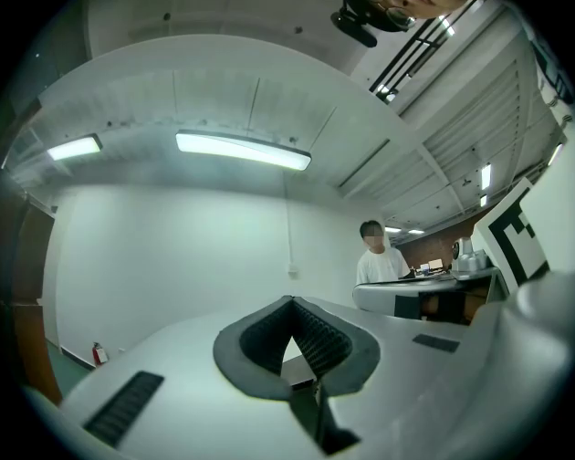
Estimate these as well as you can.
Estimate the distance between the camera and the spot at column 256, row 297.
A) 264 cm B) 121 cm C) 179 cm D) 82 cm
B

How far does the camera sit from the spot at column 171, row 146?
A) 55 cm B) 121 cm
B

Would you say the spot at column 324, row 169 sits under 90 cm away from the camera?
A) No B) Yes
A

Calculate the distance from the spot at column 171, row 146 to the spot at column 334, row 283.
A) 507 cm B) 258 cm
B

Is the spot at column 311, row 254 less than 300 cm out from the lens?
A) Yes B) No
A

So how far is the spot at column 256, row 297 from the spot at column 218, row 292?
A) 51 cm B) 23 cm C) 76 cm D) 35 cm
D

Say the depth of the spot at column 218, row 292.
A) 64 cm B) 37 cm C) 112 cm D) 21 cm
C

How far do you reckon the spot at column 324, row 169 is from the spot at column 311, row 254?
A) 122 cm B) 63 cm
A

